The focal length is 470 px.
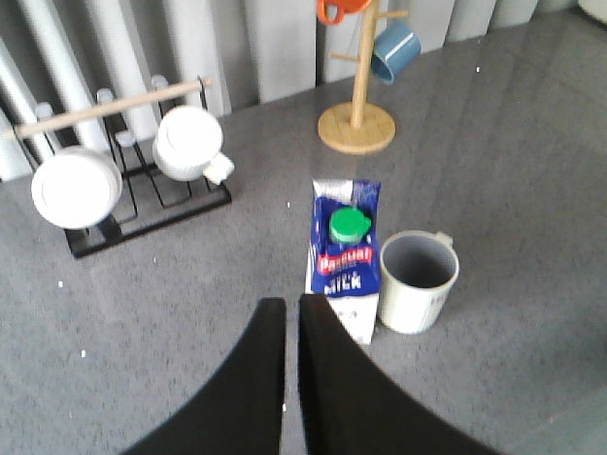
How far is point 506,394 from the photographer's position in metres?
0.511

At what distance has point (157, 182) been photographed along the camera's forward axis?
71.9 centimetres

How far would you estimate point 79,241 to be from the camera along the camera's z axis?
0.643 m

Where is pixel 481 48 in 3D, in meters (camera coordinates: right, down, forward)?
(0.359, -0.362, 0.955)

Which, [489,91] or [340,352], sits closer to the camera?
[340,352]

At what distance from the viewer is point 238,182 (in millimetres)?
730

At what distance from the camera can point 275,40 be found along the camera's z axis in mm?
791

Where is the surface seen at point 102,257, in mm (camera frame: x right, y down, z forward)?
(-267, 40, 638)

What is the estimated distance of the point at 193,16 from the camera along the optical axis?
0.688 metres

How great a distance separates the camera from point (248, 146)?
0.787m

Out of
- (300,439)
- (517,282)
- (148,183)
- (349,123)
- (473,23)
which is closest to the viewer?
(300,439)

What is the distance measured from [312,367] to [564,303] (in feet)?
1.910

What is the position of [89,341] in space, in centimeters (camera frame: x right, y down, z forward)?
(-24.7, 13.2, 56.2)

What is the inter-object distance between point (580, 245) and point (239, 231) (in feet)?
1.484

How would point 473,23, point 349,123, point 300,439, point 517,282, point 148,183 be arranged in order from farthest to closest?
point 473,23
point 349,123
point 148,183
point 517,282
point 300,439

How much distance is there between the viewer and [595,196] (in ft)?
2.246

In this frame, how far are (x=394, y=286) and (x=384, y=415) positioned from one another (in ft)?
1.466

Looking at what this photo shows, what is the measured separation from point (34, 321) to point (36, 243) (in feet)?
0.411

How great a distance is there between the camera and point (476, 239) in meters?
0.645

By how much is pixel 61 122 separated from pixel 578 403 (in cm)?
63.9

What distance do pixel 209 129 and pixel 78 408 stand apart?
33.9 centimetres

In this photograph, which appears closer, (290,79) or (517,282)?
(517,282)
